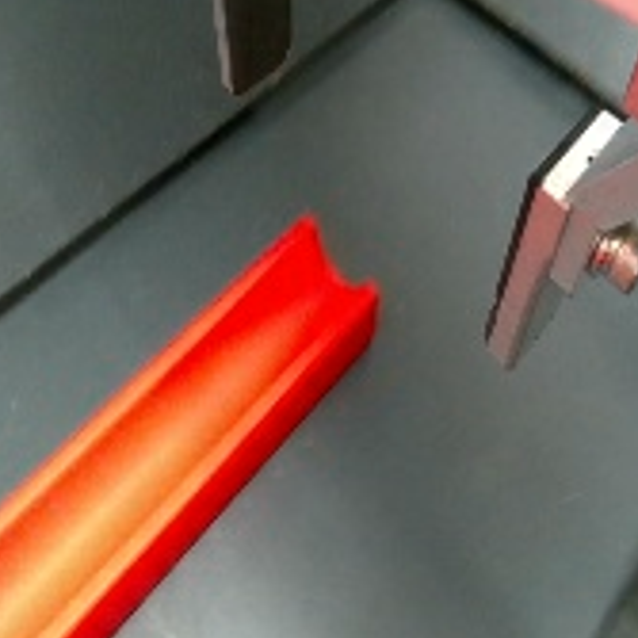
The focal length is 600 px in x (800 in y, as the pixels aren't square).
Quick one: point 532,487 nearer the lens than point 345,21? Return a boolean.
true
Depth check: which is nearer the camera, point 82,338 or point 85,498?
point 85,498
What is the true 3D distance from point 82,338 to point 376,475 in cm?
11.6 centimeters
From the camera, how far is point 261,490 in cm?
20.1 centimeters
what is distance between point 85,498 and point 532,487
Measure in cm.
14.4 centimeters
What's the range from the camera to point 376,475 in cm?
20.3 centimeters
